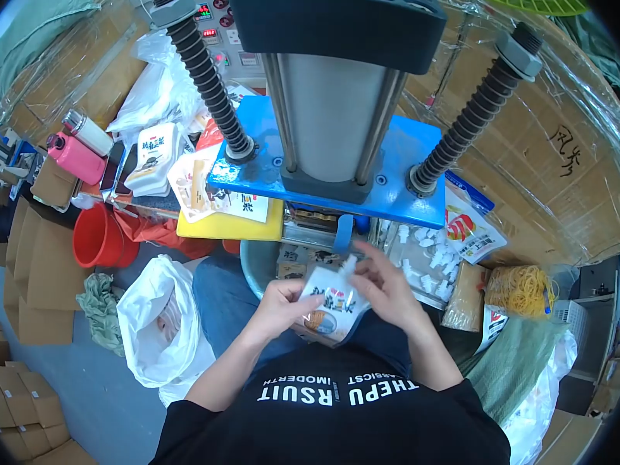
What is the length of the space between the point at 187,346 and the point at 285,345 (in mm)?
366

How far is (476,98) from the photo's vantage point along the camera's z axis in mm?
96

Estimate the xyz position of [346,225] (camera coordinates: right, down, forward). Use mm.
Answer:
(57, -10, 373)

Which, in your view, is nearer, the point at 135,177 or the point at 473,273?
the point at 473,273

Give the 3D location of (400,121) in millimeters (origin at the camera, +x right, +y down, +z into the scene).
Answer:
(101, -121, 228)

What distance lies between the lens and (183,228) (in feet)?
1.382

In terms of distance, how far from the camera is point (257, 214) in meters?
0.411

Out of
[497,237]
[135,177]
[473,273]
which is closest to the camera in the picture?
[497,237]

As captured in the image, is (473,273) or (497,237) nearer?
(497,237)

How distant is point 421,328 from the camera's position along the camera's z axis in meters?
0.285

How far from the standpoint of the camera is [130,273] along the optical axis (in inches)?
41.99

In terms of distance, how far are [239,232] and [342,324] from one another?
0.774 feet

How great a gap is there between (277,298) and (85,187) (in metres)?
0.731

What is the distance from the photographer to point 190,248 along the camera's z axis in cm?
104.8

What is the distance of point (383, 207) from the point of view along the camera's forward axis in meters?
0.207

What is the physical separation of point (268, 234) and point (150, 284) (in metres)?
0.538

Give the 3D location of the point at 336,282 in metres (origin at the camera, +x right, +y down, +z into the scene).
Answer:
(0.038, 0.071, 0.336)

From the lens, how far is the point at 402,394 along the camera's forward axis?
22.5 centimetres

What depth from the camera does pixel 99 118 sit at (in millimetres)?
462

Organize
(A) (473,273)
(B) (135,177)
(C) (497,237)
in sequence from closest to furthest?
(C) (497,237) → (A) (473,273) → (B) (135,177)

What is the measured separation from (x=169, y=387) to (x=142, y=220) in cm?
61.3

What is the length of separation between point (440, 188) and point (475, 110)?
11.1cm
